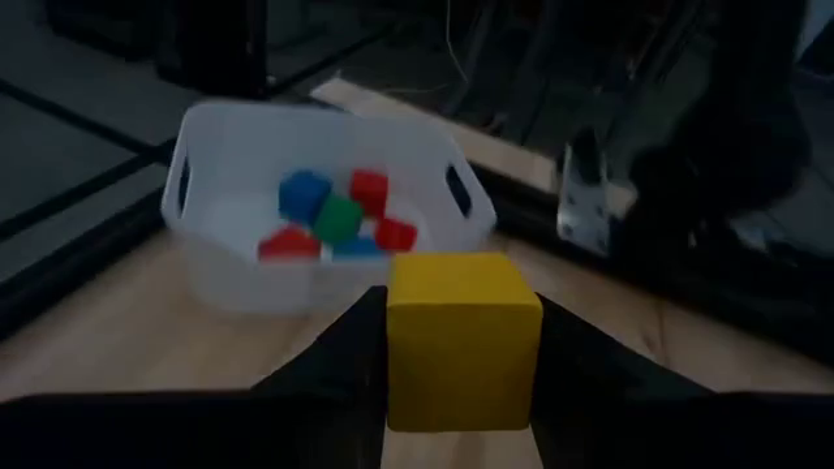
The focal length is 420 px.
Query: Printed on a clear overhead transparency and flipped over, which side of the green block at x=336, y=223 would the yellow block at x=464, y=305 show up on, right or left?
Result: left
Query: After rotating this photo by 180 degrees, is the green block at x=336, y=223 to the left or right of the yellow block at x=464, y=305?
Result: right
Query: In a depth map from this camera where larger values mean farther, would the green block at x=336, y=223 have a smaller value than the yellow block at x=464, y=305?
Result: no
